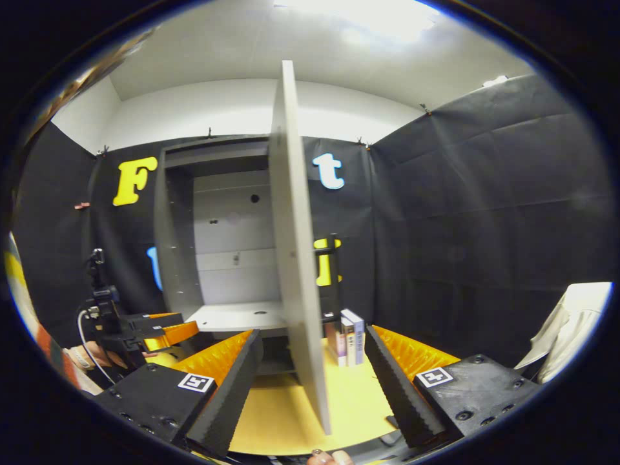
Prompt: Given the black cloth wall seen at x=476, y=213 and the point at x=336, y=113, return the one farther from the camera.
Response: the point at x=336, y=113

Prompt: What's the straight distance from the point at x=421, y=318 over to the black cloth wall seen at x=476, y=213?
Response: 62.2 cm

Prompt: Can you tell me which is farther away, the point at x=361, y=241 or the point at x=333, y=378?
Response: the point at x=361, y=241

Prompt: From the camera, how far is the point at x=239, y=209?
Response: 76.0 cm

